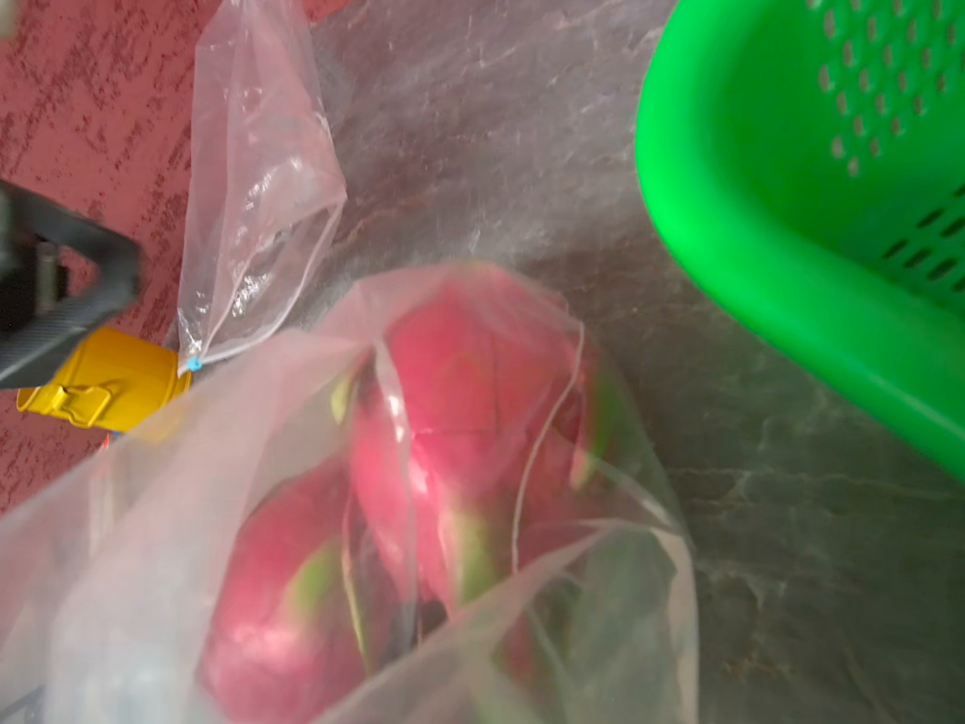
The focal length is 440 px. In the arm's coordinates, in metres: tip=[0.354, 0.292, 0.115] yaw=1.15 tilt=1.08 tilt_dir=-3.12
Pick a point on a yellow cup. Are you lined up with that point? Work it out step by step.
Yellow cup: pixel (118, 379)
Where the gripper would land if lowered vertically: (589, 623)
Offset right in the picture: about -0.376 m
Offset up in the picture: about 0.179 m
Picture right, in the arm's axes = (cos(yaw), sin(yaw)) = (cos(1.15), sin(1.15)) = (0.408, 0.913)
Picture up, in the arm's axes = (-sin(yaw), cos(yaw)) = (-0.913, 0.408)
Move = offset right * picture right + offset up * picture up = -0.376 * (0.408, 0.913) + 0.179 * (-0.913, 0.408) = (-0.317, -0.270) m
Target = tip + move = (0.354, 0.292) + (-0.317, -0.270) = (0.037, 0.022) m
Distance to move = sqrt((-0.317)^2 + (-0.270)^2) = 0.416 m
Lined up (within 0.02 m)? 0.416 >= 0.02, so no
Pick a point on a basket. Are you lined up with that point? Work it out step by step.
Basket: pixel (844, 127)
Where the gripper would land if lowered vertically: (589, 623)
Offset right in the picture: about 0.112 m
Offset up in the picture: about 0.127 m
Picture right, in the arm's axes = (cos(yaw), sin(yaw)) = (cos(1.15), sin(1.15)) = (0.408, 0.913)
Picture up, in the arm's axes = (-sin(yaw), cos(yaw)) = (-0.913, 0.408)
Move = offset right * picture right + offset up * picture up = 0.112 * (0.408, 0.913) + 0.127 * (-0.913, 0.408) = (-0.070, 0.154) m
Target = tip + move = (0.354, 0.292) + (-0.070, 0.154) = (0.284, 0.446) m
Distance to move = sqrt((-0.070)^2 + 0.154^2) = 0.169 m
Lined up (within 0.02 m)? 0.169 >= 0.02, so no
